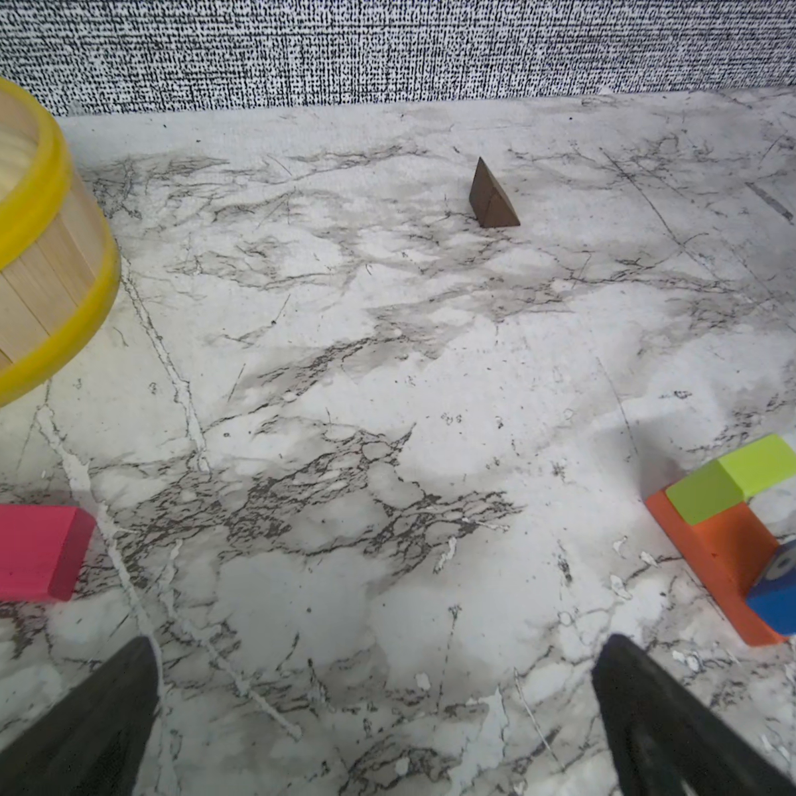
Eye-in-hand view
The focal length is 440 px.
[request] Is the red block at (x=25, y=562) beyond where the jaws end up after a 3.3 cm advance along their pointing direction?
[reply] Yes.
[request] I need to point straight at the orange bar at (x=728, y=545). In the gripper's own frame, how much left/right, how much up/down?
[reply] Right by 13.9 cm; down by 3.4 cm.
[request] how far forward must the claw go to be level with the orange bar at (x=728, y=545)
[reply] 6.9 cm.
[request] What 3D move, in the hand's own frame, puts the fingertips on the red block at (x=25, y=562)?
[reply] Left by 12.0 cm; down by 2.6 cm; forward by 5.6 cm.
